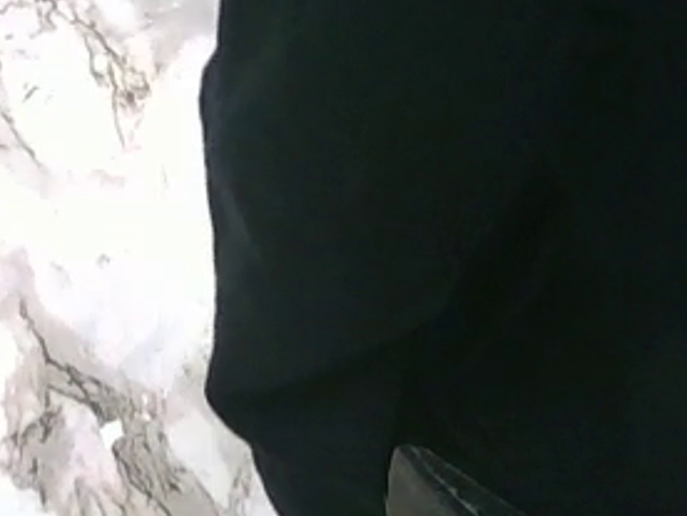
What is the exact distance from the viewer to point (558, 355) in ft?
0.737

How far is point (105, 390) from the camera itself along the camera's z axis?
0.255 meters

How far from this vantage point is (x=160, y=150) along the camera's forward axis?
25.6cm

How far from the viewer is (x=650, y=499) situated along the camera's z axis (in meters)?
0.219

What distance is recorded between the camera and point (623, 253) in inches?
8.80

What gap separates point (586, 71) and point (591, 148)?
0.054ft

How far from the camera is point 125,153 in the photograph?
0.258 m

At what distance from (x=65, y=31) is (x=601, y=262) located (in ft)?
0.497

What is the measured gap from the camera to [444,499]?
119 mm

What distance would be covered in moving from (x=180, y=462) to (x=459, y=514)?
0.484 feet

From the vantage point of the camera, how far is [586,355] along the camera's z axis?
0.223 meters

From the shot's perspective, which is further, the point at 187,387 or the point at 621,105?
the point at 187,387

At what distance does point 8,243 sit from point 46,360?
3.5 cm

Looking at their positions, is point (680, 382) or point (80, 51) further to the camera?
point (80, 51)

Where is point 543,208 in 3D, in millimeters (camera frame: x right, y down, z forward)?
(43, -10, 225)

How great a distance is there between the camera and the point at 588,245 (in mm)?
225

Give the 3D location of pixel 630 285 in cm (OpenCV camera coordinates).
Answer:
(6.1, 0.6, 22.3)

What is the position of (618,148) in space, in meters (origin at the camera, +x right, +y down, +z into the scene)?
(0.058, -0.023, 0.224)

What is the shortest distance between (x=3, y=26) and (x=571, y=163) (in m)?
0.157
